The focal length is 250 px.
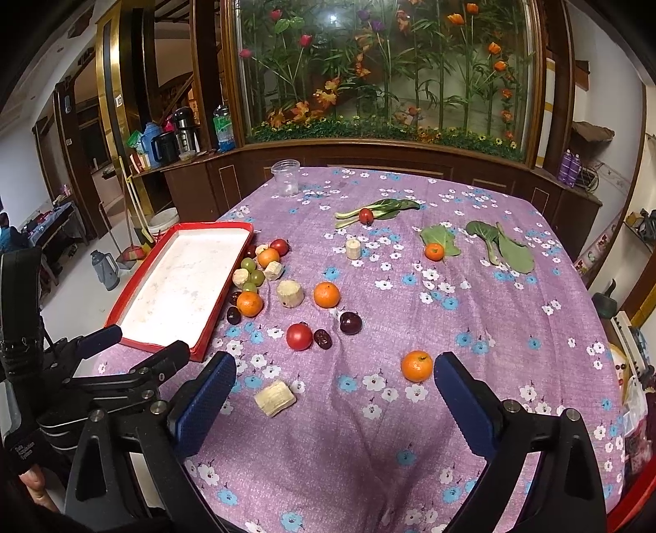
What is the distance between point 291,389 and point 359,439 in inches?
3.71

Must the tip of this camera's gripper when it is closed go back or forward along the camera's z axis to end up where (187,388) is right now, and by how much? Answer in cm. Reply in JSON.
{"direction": "back", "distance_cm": 5.2}

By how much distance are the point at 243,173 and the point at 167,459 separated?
5.619 ft

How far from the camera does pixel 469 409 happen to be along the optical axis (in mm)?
76

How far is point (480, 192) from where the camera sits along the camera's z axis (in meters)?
0.65

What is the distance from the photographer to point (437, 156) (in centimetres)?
119.2

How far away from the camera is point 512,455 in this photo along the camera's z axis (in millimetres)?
45

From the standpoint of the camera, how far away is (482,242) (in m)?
0.46

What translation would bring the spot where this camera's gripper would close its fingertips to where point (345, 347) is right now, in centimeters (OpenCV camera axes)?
(1.1, 4.4, 17.2)

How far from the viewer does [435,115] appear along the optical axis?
111.7 centimetres

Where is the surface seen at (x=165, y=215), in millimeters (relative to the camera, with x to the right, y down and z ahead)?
(-1407, -548, 1696)

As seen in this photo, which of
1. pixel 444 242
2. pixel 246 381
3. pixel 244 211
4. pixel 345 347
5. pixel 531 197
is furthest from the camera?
pixel 531 197

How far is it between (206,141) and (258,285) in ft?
5.12

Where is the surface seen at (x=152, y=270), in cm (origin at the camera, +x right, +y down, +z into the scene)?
(-36.3, -2.2, 40.6)

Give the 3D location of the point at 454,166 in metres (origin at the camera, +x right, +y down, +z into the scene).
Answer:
(0.678, -0.652, 1.205)

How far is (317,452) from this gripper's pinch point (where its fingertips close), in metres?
0.15

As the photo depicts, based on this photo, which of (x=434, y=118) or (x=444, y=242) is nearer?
(x=444, y=242)

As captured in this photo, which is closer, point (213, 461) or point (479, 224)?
point (213, 461)

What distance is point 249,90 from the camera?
1.16 meters

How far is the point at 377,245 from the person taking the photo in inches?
17.64

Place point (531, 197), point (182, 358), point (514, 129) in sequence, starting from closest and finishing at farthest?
point (182, 358)
point (514, 129)
point (531, 197)

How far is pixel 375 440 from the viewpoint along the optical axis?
0.21m

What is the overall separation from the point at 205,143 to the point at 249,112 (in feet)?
1.28

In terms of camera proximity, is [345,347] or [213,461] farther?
[345,347]

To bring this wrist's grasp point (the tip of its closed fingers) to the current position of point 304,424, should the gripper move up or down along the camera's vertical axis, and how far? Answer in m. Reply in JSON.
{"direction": "down", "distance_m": 0.111}

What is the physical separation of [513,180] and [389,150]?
2.597ft

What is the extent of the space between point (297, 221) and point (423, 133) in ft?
3.66
